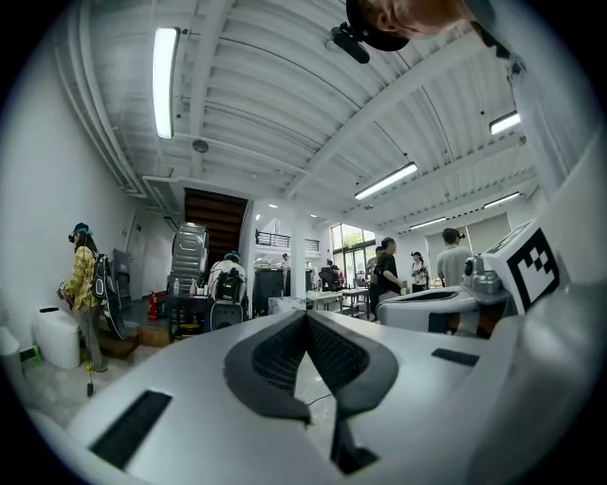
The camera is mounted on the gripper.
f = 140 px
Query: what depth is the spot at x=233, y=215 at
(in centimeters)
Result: 304.5 cm.
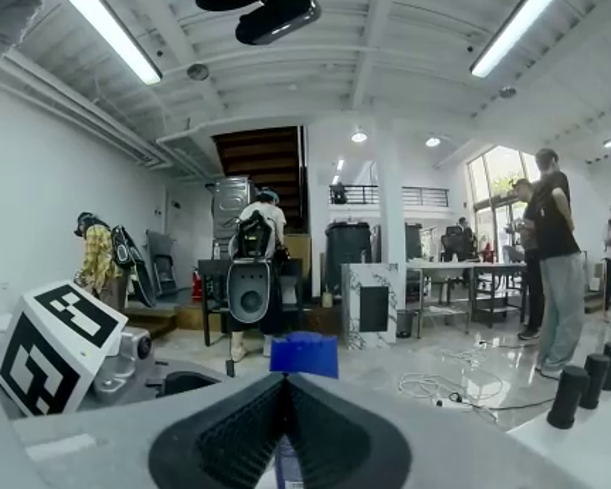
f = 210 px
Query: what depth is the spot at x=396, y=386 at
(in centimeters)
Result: 117.5 cm.
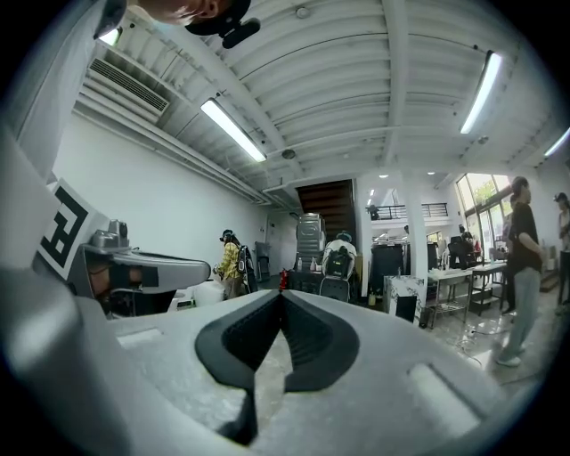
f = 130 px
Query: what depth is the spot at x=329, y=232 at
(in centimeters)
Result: 371.9 cm.
